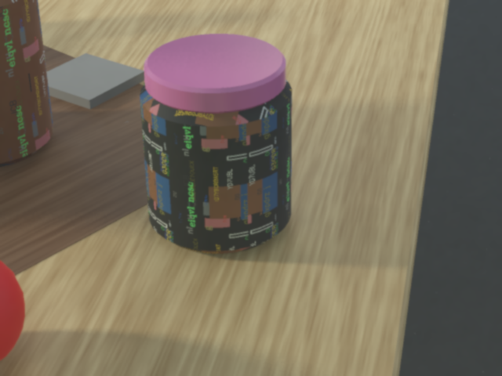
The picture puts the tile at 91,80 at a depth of 81 cm.
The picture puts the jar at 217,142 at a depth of 58 cm.
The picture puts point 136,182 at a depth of 69 cm.
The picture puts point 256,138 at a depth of 58 cm.
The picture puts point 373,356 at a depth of 54 cm.
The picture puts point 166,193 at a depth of 60 cm.
